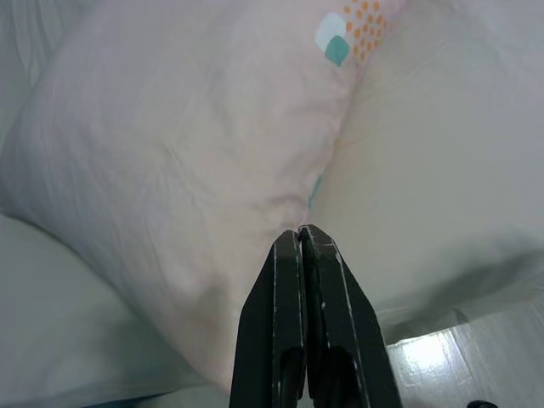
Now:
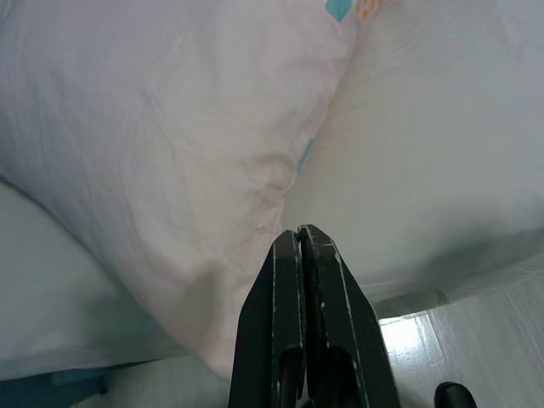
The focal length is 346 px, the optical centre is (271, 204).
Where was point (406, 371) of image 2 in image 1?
[433, 390]
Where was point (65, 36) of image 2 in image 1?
[90, 98]
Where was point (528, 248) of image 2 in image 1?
[541, 266]
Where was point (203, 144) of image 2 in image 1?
[220, 191]
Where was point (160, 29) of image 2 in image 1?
[175, 88]
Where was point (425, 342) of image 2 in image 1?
[450, 359]
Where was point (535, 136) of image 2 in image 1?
[537, 156]
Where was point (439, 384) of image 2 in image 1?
[468, 403]
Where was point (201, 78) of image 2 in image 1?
[214, 131]
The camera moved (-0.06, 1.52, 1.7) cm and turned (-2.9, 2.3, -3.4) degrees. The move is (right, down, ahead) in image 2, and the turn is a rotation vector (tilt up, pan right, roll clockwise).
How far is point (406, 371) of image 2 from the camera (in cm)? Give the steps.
Match in image 1: (433, 390)
Lens distortion: small
Corrected for the turn = (433, 390) rotated by (2.9, -2.3, 3.4) degrees = (402, 374)
Disparity in x = 402 - 406 = -4 px, too small to triangulate
Depth: about 69.2 cm
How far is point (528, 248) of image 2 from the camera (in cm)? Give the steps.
Match in image 1: (541, 266)
Lens distortion: small
Corrected for the turn = (541, 266) rotated by (2.9, -2.3, 3.4) degrees = (514, 261)
Disparity in x = 514 - 528 = -14 px
Pixels from centre = 514 - 271 = 243 px
Depth = (focal length * move right - pixels from centre * move ahead) / disparity = (346 * (-0.06) - 243 * 1.7) / (-14) = (-20.76 - 413.1) / (-14) = -433.86 / (-14) = 31.0 cm
